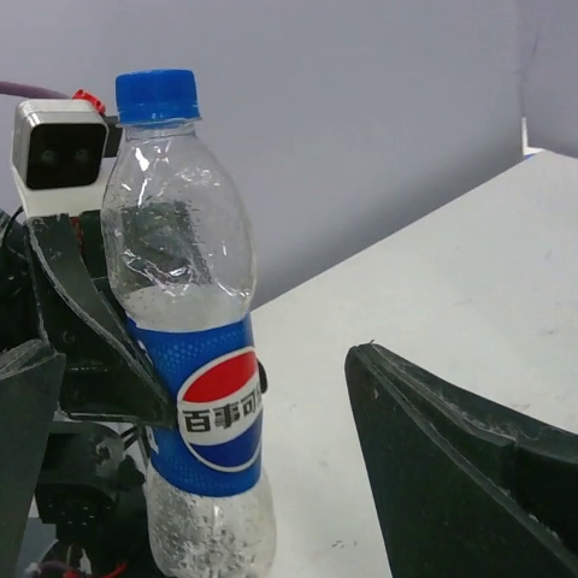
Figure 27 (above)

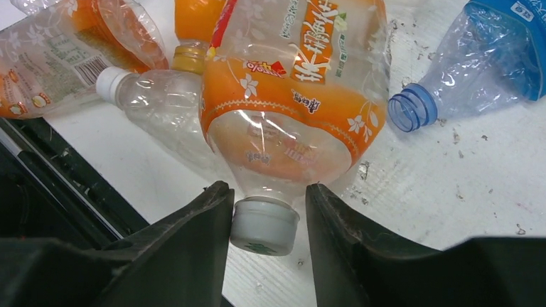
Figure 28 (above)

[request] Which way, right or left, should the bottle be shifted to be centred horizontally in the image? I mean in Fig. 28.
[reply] left
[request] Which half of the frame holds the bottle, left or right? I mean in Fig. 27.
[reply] left
